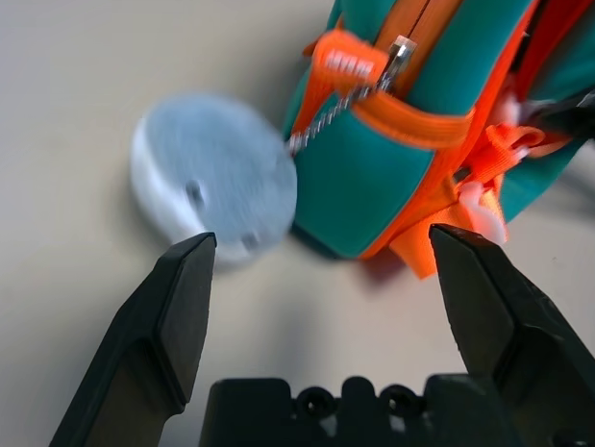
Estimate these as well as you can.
### For this image, determine the depth of point (98, 380). Roughly is fine.
7 centimeters.

### Depth reading at point (580, 11)? Roughly is fine.
16 centimeters.

### what's the gap in depth from point (294, 415) to point (262, 146)
Roughly is fine.
11 centimeters.

### Range to point (281, 204)? Roughly is fine.
18 centimeters.

### In the actual world, the plush toy at (212, 179) is how far from point (294, 415)? Roughly is fine.
12 centimeters.

